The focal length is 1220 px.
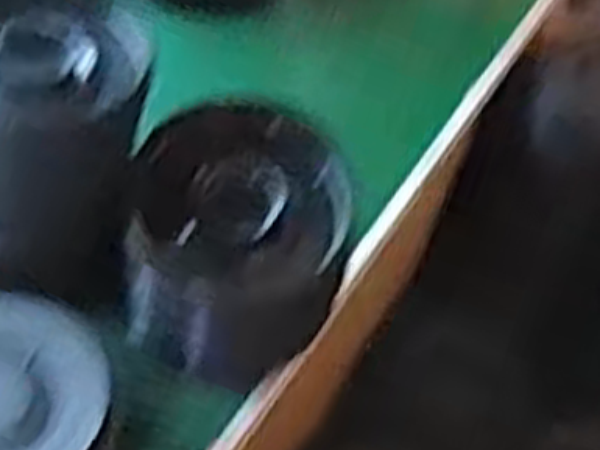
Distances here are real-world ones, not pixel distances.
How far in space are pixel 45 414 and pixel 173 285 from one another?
10.5cm

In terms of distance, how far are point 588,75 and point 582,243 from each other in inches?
5.03

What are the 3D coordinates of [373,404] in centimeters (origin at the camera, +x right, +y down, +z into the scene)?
(5.9, 14.5, 101.6)

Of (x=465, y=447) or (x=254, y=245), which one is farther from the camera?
(x=465, y=447)

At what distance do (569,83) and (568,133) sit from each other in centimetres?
3.7

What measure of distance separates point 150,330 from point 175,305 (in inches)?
0.81

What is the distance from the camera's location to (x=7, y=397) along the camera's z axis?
60.9 cm

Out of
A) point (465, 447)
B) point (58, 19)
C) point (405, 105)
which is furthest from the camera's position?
point (465, 447)

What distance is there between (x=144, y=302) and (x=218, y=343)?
0.047m

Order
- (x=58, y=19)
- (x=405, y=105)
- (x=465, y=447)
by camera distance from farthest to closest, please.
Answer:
1. (x=465, y=447)
2. (x=405, y=105)
3. (x=58, y=19)

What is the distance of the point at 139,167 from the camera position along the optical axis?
66.3 centimetres

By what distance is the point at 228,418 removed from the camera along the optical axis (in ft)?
2.222

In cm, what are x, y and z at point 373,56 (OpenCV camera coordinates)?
(5.6, -12.9, 93.3)

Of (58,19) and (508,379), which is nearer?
(58,19)

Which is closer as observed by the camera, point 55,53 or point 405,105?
point 55,53

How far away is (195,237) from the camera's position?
66.8 cm

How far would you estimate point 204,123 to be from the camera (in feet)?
2.171

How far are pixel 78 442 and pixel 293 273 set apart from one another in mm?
155

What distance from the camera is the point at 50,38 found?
639mm

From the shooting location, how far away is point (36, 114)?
2.128ft

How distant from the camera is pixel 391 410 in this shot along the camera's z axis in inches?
39.75

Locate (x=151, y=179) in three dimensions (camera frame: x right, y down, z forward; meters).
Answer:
(-0.082, -0.025, 0.665)

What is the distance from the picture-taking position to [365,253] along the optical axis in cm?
77.8
